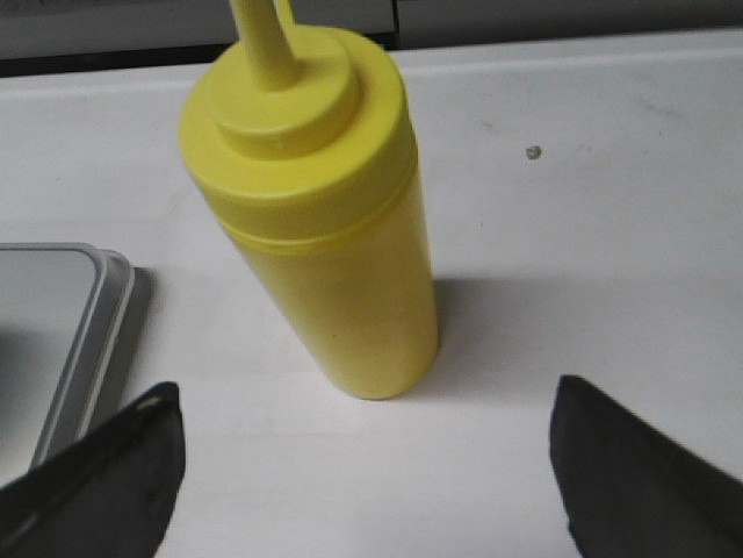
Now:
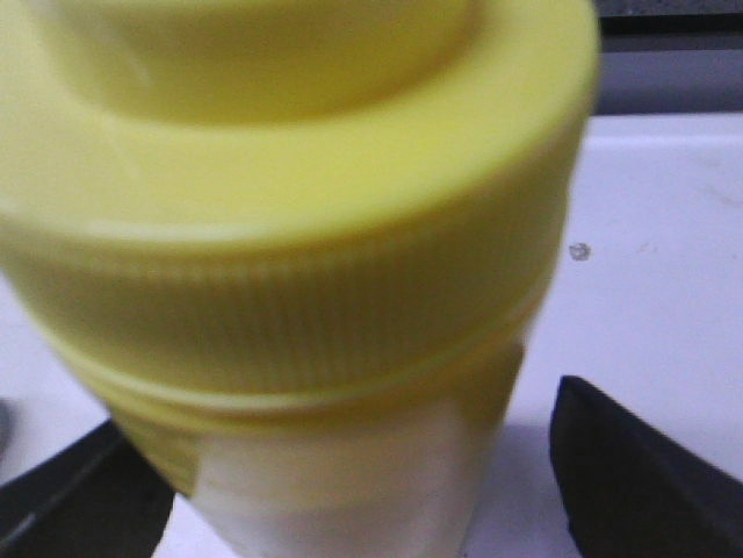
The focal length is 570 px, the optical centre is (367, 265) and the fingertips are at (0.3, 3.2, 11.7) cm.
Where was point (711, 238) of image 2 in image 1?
[632, 138]
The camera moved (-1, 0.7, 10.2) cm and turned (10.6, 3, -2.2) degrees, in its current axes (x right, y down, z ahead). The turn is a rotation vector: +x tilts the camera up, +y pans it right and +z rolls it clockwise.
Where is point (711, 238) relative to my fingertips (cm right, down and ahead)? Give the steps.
Match in image 1: (632, 138)
Lens distortion: small
Without the rotation = (632, 138) rotated by (-10.6, -3, 2.2) degrees = (594, 256)
Disparity in x = 594 − 711 = -117 px
Pixels from centre = 594 − 367 = 227 px
Depth = (focal length × move right − pixels from centre × move ahead) / disparity = (570 × (-1) − 227 × 10.2) / (-117) = (-570 − 2315.4) / (-117) = -2885.4 / (-117) = 24.7 cm
Right of the camera ≈ 14.7 cm
Down from the camera ≈ -1.1 cm
Offset = (right, down, depth) − fingertips = (14.7, -1.1, 24.7) − (0.3, 3.2, 11.7) = (14.4, -4.3, 13.0) cm
Between the fingers? no
